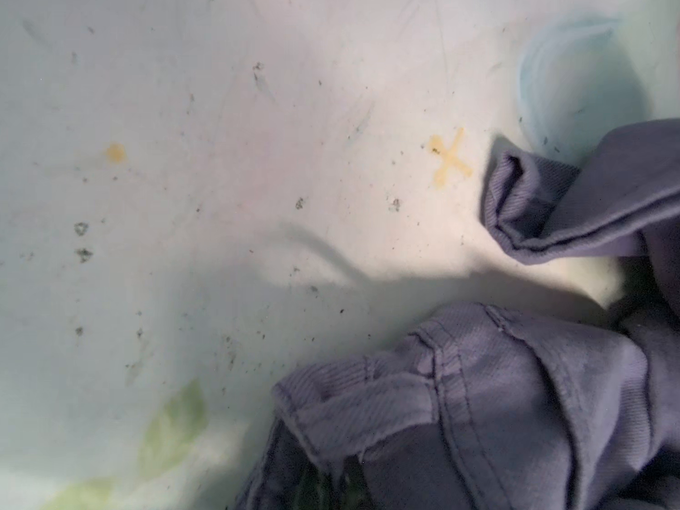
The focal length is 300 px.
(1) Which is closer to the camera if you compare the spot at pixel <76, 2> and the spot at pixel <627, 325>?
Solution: It's the spot at pixel <76, 2>.
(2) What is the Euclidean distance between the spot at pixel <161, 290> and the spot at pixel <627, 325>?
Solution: Best guess: 0.214 metres.
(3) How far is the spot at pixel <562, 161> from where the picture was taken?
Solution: Its depth is about 0.148 metres.
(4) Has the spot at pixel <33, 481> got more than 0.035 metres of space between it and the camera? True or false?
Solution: true
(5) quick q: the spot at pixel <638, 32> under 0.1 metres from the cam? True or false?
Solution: false
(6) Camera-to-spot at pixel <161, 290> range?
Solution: Depth: 0.087 metres.
